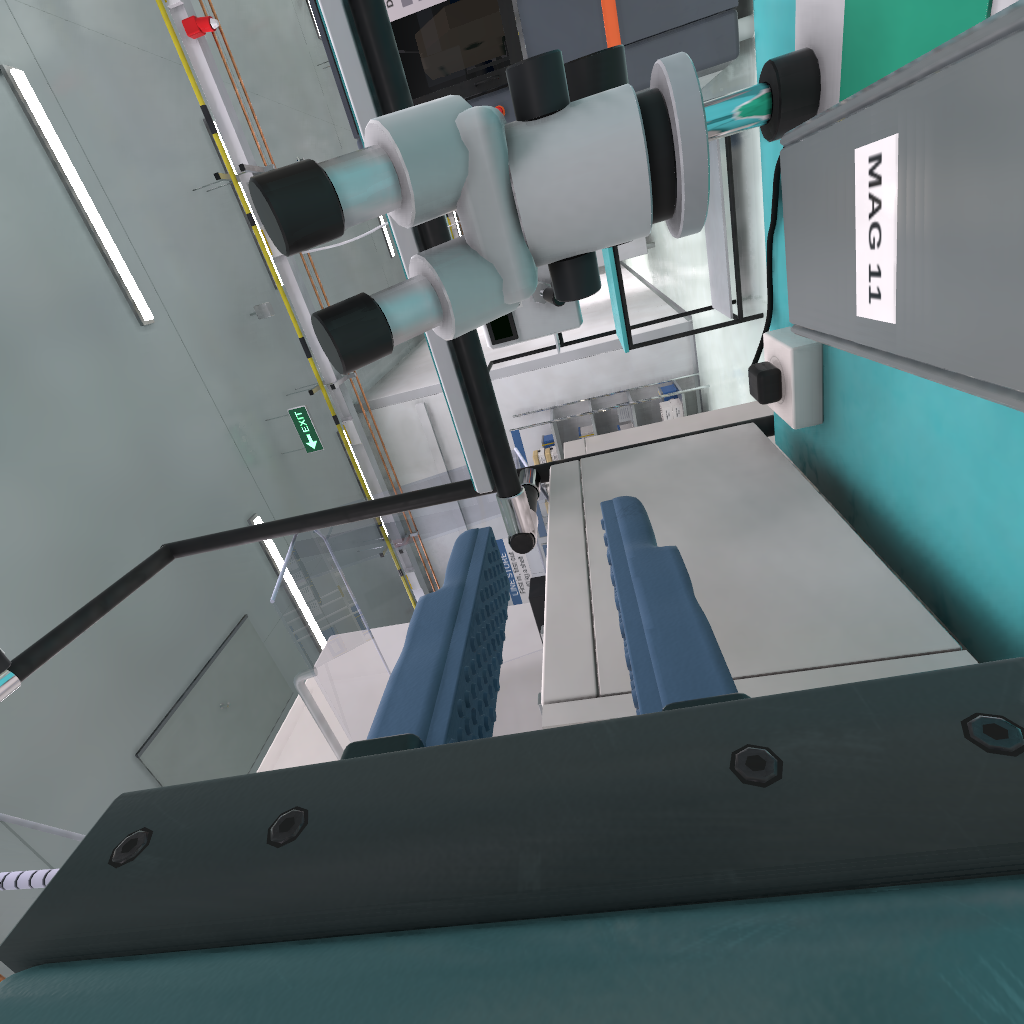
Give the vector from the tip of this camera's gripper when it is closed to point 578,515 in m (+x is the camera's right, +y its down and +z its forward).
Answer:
(0.059, -0.005, 0.433)

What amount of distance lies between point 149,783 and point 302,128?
246.83 inches

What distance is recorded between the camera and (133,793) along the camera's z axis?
7.4 cm

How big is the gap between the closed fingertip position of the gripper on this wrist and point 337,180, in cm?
24.3

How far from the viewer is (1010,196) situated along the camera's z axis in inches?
4.57

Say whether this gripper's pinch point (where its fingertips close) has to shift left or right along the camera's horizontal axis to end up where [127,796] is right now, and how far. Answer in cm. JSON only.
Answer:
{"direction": "left", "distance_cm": 6.2}

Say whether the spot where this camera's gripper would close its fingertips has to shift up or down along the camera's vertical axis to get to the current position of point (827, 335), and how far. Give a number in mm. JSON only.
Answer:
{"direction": "up", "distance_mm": 79}

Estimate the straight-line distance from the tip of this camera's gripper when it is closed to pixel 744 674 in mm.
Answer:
256

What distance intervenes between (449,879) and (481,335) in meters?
7.919

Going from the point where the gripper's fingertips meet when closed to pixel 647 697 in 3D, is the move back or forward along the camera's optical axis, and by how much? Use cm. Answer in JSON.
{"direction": "back", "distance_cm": 7.0}

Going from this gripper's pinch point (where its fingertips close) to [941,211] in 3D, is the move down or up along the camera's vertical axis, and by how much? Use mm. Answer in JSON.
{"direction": "up", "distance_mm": 84}

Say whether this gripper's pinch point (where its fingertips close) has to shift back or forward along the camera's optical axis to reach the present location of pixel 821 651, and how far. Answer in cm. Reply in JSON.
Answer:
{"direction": "forward", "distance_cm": 19.7}

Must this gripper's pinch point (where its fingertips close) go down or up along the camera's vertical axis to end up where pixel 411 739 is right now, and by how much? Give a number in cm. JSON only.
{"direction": "down", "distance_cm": 2.5}

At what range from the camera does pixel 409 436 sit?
590.1cm

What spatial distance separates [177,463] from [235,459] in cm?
52.9

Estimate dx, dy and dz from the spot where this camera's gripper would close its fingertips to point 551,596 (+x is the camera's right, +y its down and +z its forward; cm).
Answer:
(2.2, 6.3, 32.1)

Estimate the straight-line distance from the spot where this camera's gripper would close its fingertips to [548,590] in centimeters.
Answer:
33.5

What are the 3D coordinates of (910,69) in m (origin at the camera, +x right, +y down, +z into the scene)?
(0.100, -0.111, 0.139)

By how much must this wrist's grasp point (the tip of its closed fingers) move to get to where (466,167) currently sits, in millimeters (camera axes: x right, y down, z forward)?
(-36, -197, 152)

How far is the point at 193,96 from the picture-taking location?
13.532ft
